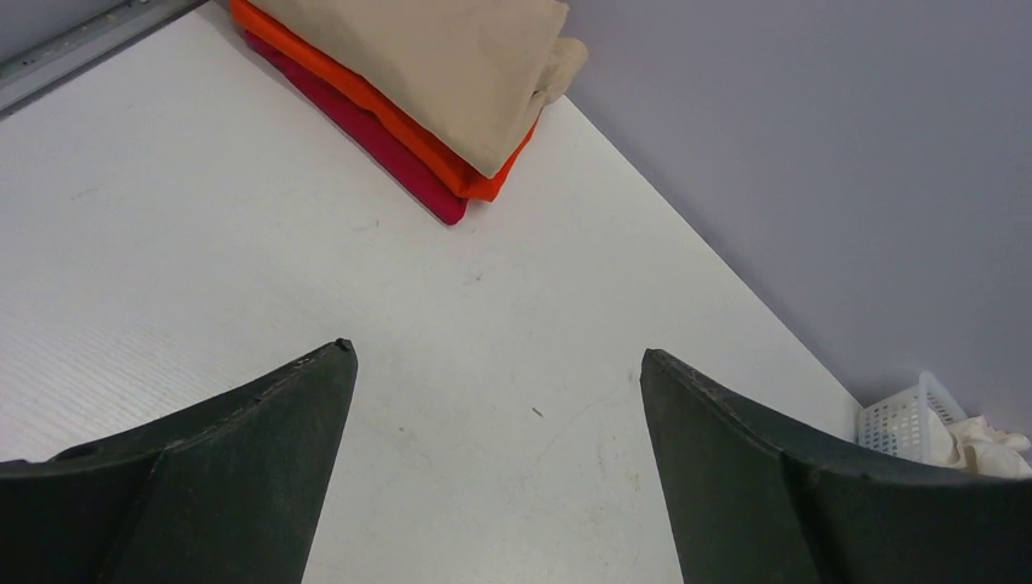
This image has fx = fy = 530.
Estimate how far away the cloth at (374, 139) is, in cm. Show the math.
Real span ≈ 19.3 cm
Edges: (271, 45), (460, 217)
Span in the image = √((460 − 271)² + (217 − 45)²) = 256 px
Depth = focal length × real span ÷ span in the image = 530 × 19.3 ÷ 256 = 40.0 cm
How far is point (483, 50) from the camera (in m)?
0.432
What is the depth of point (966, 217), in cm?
56.3
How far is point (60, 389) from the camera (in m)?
0.272
